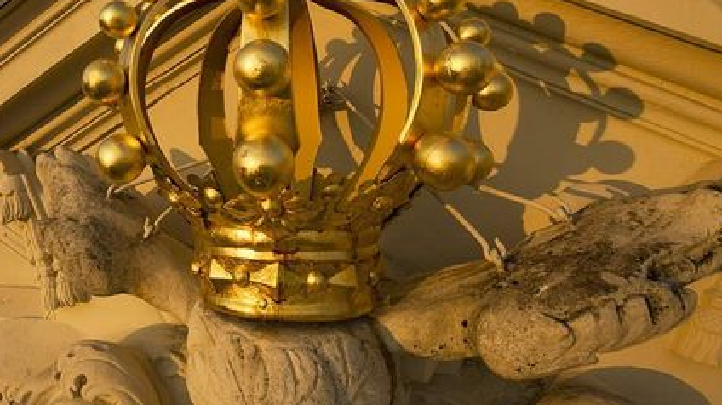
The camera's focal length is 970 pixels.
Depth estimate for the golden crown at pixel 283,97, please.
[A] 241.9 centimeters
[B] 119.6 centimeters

A

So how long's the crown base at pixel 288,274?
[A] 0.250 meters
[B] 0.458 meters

B

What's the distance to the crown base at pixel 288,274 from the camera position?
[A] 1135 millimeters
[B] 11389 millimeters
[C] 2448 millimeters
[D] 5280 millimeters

C

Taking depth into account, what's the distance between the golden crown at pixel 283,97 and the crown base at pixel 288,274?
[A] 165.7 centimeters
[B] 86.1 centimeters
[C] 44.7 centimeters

C

